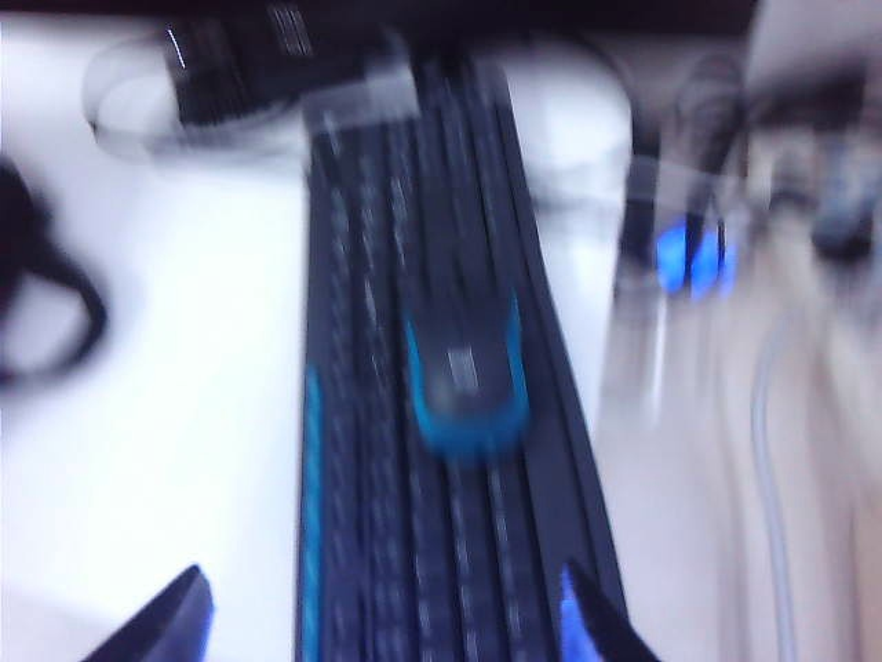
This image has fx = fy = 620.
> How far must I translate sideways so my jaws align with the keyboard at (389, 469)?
left by 2.4 centimetres
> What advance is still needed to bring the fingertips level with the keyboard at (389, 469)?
16.6 centimetres
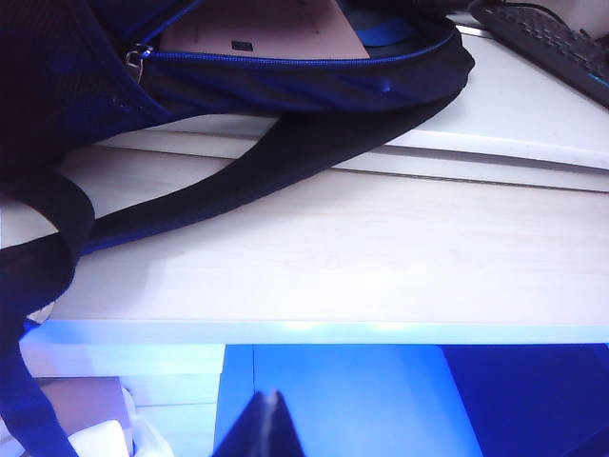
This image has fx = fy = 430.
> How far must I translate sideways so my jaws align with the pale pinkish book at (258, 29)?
left by 3.7 centimetres
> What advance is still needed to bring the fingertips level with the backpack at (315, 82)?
22.9 centimetres
